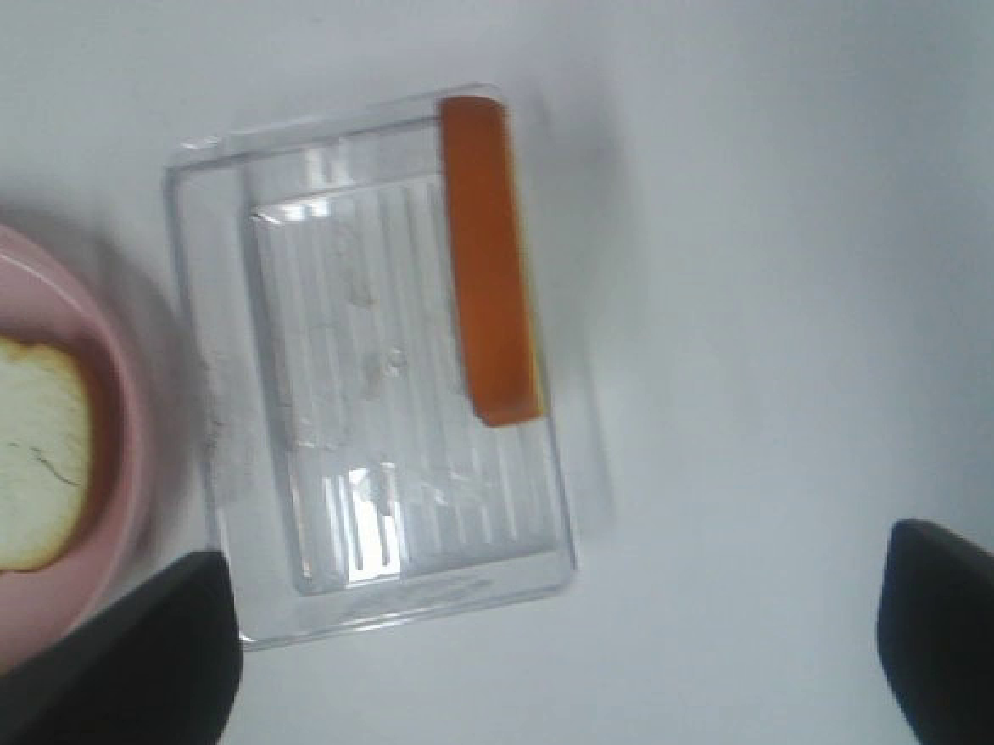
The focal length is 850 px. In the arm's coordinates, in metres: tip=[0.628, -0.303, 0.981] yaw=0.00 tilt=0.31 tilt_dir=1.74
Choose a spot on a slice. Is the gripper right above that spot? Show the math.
Slice: at (46, 425)
Spot straight below the gripper: (559, 415)
Error right in the picture ~ -0.207 m
Error up in the picture ~ -0.003 m
Picture right, in the arm's axes = (cos(yaw), sin(yaw)) = (cos(0.00), sin(0.00)) = (1.000, 0.000)
Picture up, in the arm's axes = (-sin(yaw), cos(yaw)) = (0.000, 1.000)
Move = error right * picture right + error up * picture up = -0.207 * (1.000, 0.000) + (-0.003) * (0.000, 1.000) = (-0.207, -0.003) m
New position = tip + move = (0.628, -0.303) + (-0.207, -0.003) = (0.421, -0.306) m
Length of the move = sqrt((-0.207)**2 + (-0.003)**2) = 0.207 m
Lined up (within 0.02 m)? 0.207 >= 0.02, so no
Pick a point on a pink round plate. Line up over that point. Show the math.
Pink round plate: at (46, 306)
Spot straight below the gripper: (559, 415)
Error right in the picture ~ -0.218 m
Error up in the picture ~ 0.046 m
Picture right, in the arm's axes = (cos(yaw), sin(yaw)) = (cos(0.00), sin(0.00)) = (1.000, 0.000)
Picture up, in the arm's axes = (-sin(yaw), cos(yaw)) = (0.000, 1.000)
Move = error right * picture right + error up * picture up = -0.218 * (1.000, 0.000) + 0.046 * (0.000, 1.000) = (-0.218, 0.046) m
New position = tip + move = (0.628, -0.303) + (-0.218, 0.046) = (0.410, -0.257) m
Length of the move = sqrt((-0.218)**2 + 0.046**2) = 0.223 m
Already lined up (within 0.02 m)? 0.223 >= 0.02, so no
